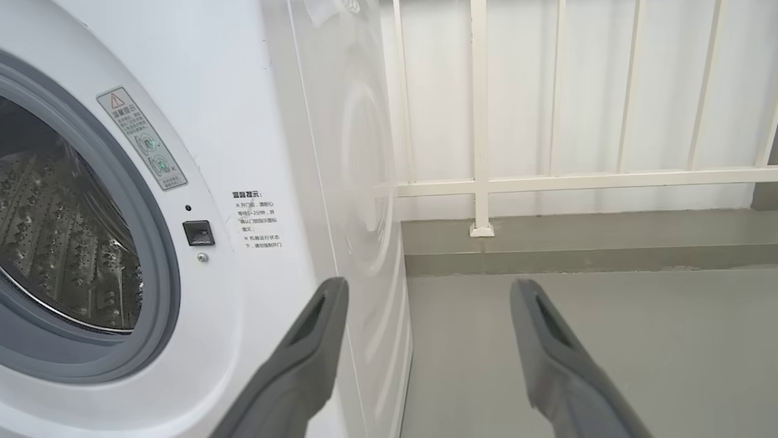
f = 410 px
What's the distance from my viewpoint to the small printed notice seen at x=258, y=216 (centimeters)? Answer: 30.6
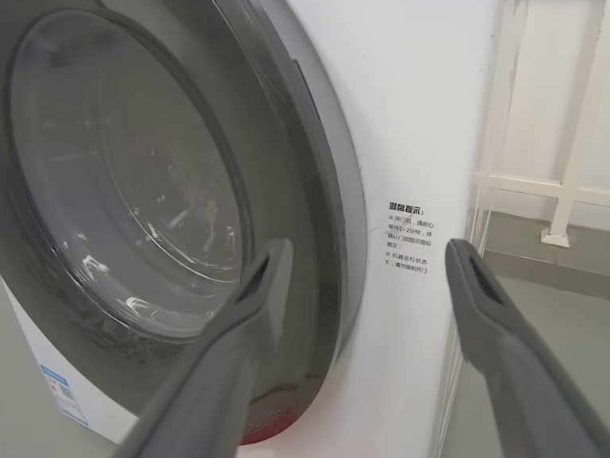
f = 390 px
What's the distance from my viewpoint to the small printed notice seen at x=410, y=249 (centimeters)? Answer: 24.4
